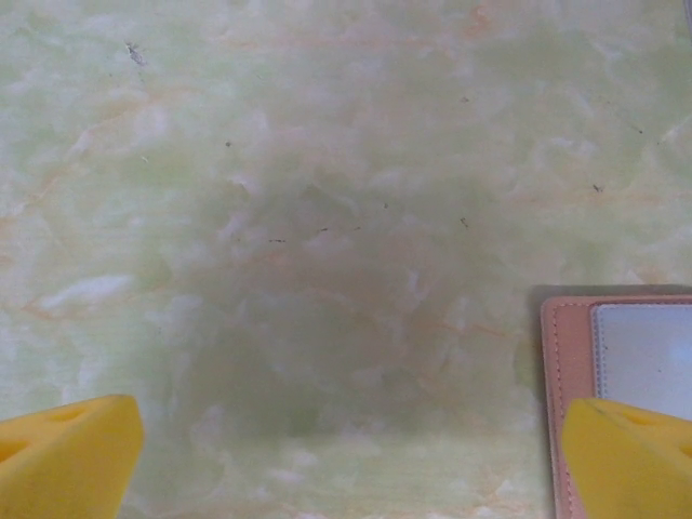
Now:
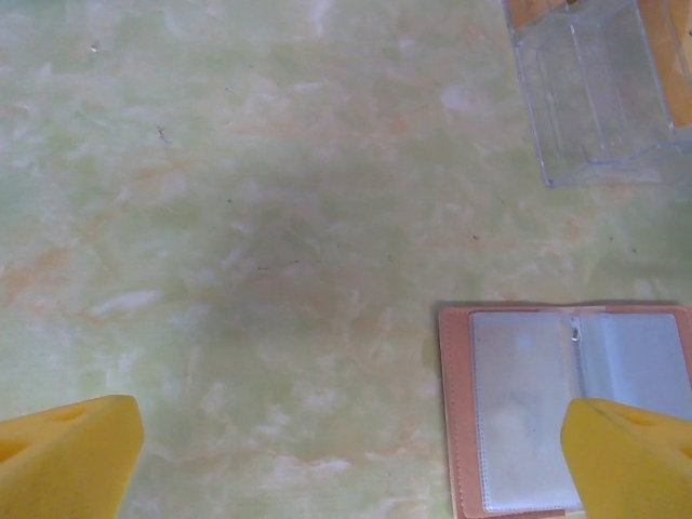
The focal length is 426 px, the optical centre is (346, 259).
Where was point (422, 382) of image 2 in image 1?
[514, 408]
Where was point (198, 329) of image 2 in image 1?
[185, 329]
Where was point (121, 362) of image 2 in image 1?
[82, 376]
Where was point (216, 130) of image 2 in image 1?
[209, 43]
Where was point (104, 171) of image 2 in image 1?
[57, 109]
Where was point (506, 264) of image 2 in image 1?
[647, 228]
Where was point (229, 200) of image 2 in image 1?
[228, 143]
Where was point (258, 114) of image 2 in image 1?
[269, 16]
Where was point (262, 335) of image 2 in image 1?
[275, 338]
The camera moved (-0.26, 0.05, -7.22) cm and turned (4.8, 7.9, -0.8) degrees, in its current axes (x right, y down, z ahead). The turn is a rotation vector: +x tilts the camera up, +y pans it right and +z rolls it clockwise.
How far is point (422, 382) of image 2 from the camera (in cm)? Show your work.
In image 1: (514, 408)
Lens distortion: small
With the camera's turn undone = (514, 408) rotated by (-4.8, -7.9, 0.8) degrees = (451, 444)
Shift in y = 444 − 382 = 62 px
Pixels from centre = 444 − 259 = 185 px
Depth = (focal length × move down − pixels from centre × move ahead) / shift = (426 × 0.05 − 185 × (-7.22)) / 62 = (21.3 − (-1335.7)) / 62 = 1357 / 62 = 21.9 cm
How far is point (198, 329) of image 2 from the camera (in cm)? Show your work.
In image 1: (185, 329)
Lens distortion: small
With the camera's turn undone = (185, 329) rotated by (-4.8, -7.9, 0.8) degrees = (109, 369)
Shift in x = 109 − 198 = -89 px
Pixels from centre = 109 − 346 = -237 px
Depth = (focal length × move right − pixels from centre × move ahead) / shift = (426 × (-0.26) − (-237) × (-7.22)) / (-89) = (-110.76 − 1711.14) / (-89) = -1821.9 / (-89) = 20.5 cm
